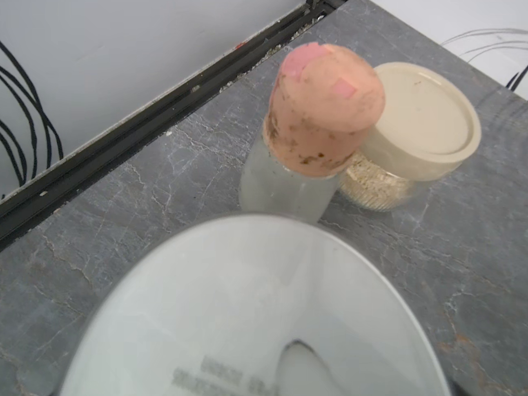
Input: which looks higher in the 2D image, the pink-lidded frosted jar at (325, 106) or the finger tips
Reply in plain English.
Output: In the 2D image, the pink-lidded frosted jar at (325, 106) appears higher than the finger tips.
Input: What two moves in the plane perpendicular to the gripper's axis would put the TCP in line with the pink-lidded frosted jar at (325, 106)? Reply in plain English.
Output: Shift 2.9cm to the right and 6.4cm up.
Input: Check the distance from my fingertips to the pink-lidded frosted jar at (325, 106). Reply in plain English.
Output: About 8.6cm straight-line.
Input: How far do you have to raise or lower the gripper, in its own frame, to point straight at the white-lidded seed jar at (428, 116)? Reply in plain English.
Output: Move the gripper 4.5cm up.
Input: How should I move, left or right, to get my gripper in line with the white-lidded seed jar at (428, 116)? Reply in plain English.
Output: For the white-lidded seed jar at (428, 116), it's right.
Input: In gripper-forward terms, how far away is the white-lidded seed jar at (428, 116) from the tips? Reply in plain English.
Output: About 11.1cm along the axis.
